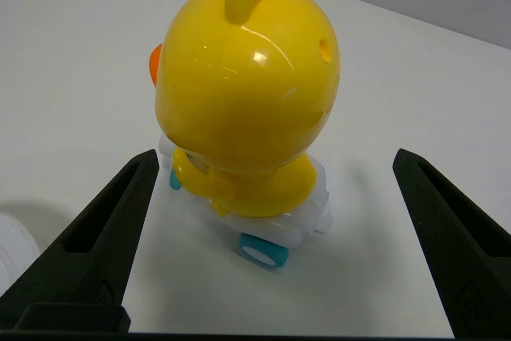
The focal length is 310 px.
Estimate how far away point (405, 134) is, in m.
0.207
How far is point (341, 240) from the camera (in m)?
0.171
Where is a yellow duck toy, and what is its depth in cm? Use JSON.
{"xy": [244, 63], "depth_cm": 7.6}
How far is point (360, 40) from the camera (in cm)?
25.4
